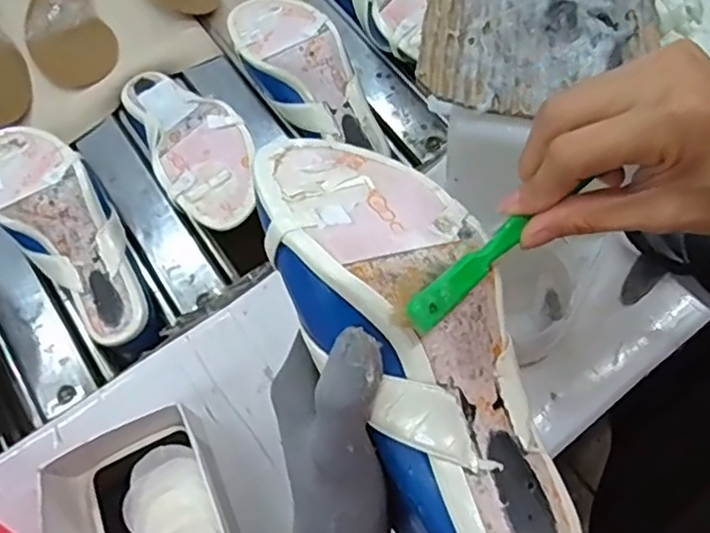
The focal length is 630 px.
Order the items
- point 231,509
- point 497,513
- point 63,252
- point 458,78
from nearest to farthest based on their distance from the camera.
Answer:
point 497,513
point 458,78
point 231,509
point 63,252

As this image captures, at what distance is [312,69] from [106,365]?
1.071 feet

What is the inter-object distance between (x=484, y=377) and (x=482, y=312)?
0.03 meters

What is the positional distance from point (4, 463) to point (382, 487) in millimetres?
350

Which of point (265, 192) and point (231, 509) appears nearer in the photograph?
point (265, 192)

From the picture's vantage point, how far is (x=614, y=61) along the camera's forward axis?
1.254 ft

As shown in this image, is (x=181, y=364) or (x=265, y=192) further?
(x=181, y=364)

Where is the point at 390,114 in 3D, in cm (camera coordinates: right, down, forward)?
(3.8, -15.7, 64.6)

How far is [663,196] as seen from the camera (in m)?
0.24

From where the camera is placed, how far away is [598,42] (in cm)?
39.1

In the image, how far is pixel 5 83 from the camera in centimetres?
69.6

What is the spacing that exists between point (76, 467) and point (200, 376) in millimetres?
104

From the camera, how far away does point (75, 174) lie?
1.873 ft

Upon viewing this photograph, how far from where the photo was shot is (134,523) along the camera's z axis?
17.95 inches

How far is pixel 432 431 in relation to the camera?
264 mm

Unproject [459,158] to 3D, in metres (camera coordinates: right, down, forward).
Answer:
(0.074, -0.076, 0.438)

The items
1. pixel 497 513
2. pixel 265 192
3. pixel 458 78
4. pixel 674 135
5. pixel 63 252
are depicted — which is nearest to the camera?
pixel 674 135

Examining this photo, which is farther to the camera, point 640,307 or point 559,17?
point 640,307

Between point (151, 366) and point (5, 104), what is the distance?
360 mm

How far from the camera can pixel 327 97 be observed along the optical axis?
0.61 metres

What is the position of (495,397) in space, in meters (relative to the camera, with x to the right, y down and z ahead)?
(0.061, 0.056, 0.272)

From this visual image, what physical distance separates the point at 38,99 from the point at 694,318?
2.212ft

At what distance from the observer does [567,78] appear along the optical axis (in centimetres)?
39.6
